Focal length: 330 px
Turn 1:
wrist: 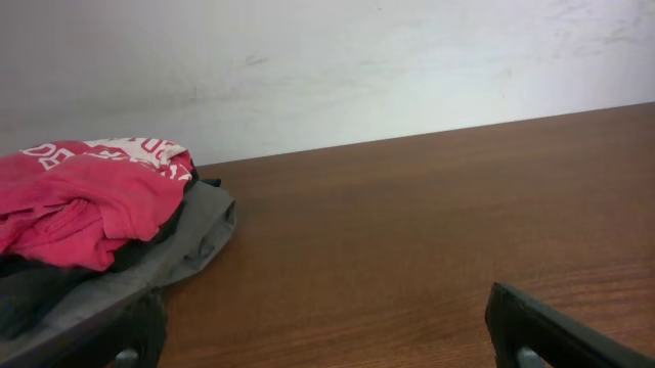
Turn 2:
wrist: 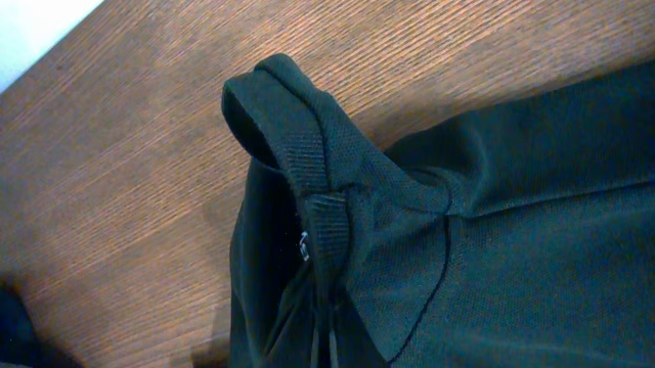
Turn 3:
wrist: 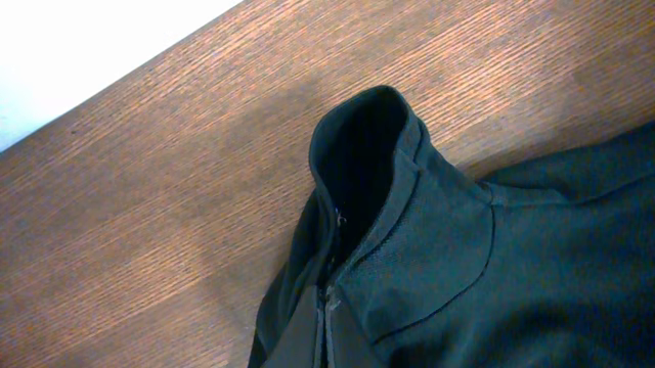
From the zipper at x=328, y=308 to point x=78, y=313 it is 9.2 inches.
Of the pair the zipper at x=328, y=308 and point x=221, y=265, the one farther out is point x=221, y=265.
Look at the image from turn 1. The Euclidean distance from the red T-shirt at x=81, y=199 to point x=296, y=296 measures 8.4 inches.
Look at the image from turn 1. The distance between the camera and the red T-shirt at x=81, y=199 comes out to 11.5 inches.
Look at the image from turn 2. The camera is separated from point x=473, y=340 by 6.6 inches.
